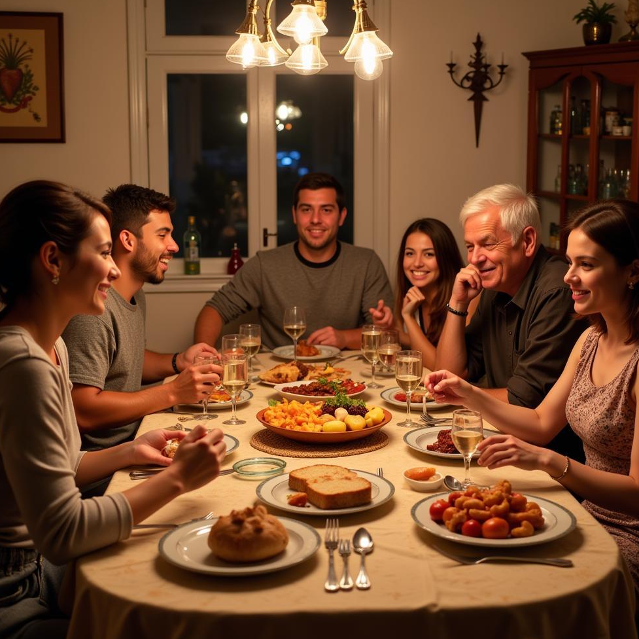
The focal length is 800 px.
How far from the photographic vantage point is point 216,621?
3.87ft

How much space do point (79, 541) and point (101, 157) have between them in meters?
3.32

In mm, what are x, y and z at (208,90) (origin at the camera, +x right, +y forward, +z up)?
(-623, 4497, 1282)

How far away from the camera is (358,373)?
114 inches

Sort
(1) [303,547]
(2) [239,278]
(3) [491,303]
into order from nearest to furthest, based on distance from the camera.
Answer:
(1) [303,547], (3) [491,303], (2) [239,278]

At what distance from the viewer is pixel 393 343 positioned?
256cm

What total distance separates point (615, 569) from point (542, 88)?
3.49 metres

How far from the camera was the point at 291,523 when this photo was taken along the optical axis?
1.47 metres

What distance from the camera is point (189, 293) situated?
4.47 metres

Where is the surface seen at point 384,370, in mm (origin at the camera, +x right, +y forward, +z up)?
(237, 2936, -187)

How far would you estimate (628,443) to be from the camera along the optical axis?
6.11 feet

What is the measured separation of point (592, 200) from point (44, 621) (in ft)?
11.1

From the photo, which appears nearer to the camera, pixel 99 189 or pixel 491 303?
pixel 491 303

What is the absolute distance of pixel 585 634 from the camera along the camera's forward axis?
1248 millimetres

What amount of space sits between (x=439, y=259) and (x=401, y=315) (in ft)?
0.98

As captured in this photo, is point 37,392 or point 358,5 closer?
point 37,392

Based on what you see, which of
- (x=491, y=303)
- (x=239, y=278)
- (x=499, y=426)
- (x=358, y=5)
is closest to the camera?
(x=499, y=426)

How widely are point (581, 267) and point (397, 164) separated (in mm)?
2671

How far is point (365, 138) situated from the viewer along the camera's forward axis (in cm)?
453

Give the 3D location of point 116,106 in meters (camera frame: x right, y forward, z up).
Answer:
(-1.10, 4.33, 1.15)

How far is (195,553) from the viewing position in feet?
4.50

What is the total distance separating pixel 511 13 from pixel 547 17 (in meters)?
0.21

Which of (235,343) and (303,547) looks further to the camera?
(235,343)
